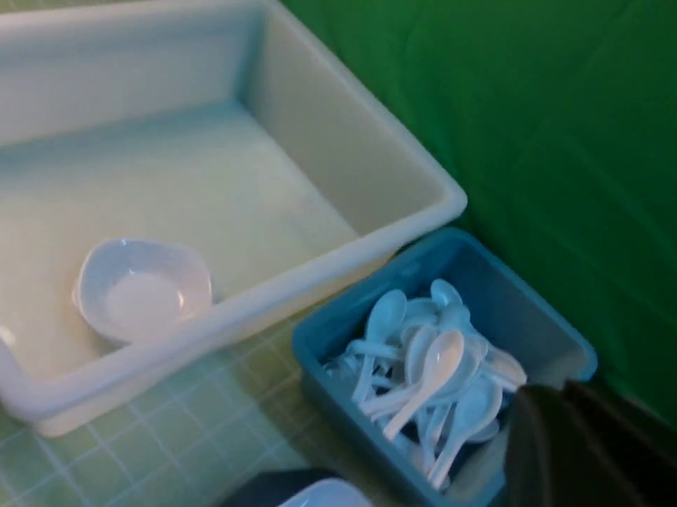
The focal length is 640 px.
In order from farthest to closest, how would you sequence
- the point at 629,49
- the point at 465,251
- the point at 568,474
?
the point at 465,251
the point at 629,49
the point at 568,474

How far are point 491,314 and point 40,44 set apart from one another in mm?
567

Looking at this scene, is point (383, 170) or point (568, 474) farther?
point (383, 170)

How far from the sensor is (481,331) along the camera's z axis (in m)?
0.78

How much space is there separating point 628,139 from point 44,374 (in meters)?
0.57

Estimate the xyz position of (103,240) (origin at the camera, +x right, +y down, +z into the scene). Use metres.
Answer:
(-0.246, -0.014, 0.667)

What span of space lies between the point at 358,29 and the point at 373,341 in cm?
36.4

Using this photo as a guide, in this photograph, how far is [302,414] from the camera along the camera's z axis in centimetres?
64.3

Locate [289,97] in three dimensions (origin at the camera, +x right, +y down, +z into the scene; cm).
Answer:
(-6.1, -19.4, 79.8)

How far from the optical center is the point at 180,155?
0.77 metres

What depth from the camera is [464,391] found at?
0.68 m

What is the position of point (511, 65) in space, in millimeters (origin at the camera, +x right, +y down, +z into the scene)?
(170, -185, 638)

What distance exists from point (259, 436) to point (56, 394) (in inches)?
9.25

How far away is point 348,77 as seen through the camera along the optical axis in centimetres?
74.4

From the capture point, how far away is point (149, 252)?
64.9cm

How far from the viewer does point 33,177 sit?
0.69 m

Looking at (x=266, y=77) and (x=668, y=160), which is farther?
(x=266, y=77)

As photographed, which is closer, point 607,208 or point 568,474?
point 568,474

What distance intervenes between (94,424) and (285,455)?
17.6cm

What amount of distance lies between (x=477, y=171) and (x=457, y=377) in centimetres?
22.8

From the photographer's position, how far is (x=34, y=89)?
67.6 cm

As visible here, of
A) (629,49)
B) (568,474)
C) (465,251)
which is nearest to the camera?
(568,474)

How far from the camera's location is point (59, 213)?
2.202ft
